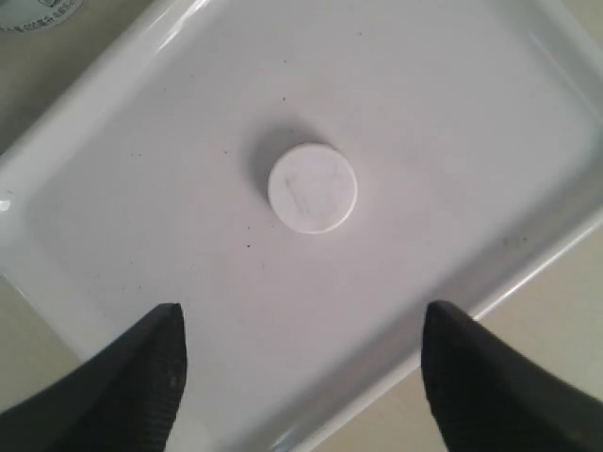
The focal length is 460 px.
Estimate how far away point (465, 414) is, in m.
0.093
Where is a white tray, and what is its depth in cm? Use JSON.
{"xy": [453, 113], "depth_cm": 20.7}
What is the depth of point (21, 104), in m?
0.223
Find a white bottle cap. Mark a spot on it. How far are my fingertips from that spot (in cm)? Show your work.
Where the fingertips would meet: at (306, 338), depth ≈ 12.0 cm
White bottle cap: at (314, 187), depth ≈ 20.6 cm
Forward = object depth − fingertip depth = 20.6 − 12.0 = 8.6 cm
Right of the fingertips ≈ 0.5 cm
Down from the fingertips ≈ -4.3 cm
Distance = √(forward² + right² + down²) = √(8.6² + 0.5² + (-4.3)²) = 9.6 cm
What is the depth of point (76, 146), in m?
0.220
